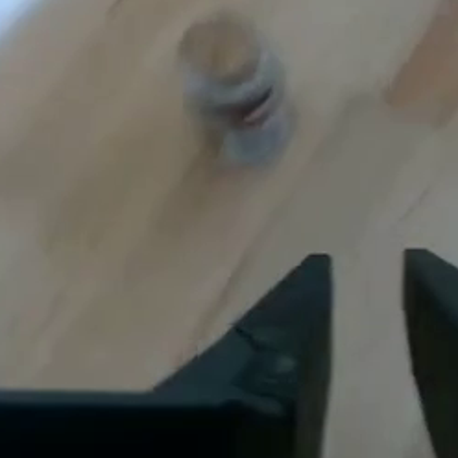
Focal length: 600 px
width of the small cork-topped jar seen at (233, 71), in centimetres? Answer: The estimated width of the small cork-topped jar seen at (233, 71) is 3.7 cm.
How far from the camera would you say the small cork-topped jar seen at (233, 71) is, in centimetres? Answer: Along the camera's viewing axis, the small cork-topped jar seen at (233, 71) is 21.5 cm out.
